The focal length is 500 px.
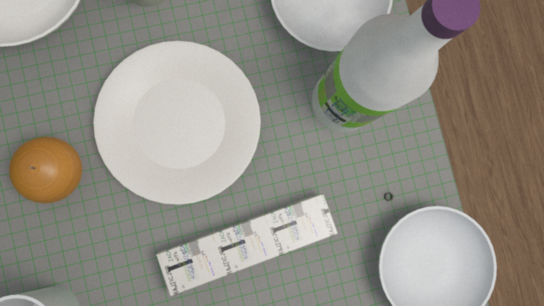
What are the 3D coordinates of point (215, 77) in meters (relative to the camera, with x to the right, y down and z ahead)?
(-0.066, -0.087, 0.578)

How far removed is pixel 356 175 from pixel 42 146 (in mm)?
344

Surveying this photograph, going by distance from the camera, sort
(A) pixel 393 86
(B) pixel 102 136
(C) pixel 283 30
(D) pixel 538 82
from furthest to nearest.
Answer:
1. (D) pixel 538 82
2. (C) pixel 283 30
3. (B) pixel 102 136
4. (A) pixel 393 86

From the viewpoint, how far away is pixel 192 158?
574 mm

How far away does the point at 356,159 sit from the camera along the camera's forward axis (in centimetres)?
59.4

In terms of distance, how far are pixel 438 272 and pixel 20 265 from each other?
1.556 ft

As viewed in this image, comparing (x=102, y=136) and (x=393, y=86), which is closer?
(x=393, y=86)

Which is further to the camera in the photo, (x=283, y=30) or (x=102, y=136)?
(x=283, y=30)

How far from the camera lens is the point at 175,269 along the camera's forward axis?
53.1cm

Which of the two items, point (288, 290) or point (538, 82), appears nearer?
point (288, 290)

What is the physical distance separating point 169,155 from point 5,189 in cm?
18.4

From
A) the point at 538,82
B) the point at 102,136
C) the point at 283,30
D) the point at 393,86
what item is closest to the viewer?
the point at 393,86

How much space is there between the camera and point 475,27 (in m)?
1.317

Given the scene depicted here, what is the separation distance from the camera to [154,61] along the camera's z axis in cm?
57.1

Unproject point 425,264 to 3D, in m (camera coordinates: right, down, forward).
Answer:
(0.180, 0.130, 0.586)

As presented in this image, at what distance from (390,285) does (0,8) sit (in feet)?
1.785

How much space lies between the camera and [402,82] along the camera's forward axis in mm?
386

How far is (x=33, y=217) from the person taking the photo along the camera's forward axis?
1.830 ft

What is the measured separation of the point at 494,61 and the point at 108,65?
1074 mm

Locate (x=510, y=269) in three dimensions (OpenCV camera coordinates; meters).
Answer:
(0.605, 0.296, 1.269)

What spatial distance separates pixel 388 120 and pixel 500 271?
34.05 inches

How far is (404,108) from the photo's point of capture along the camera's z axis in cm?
60.4

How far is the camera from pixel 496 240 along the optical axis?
1.273 m
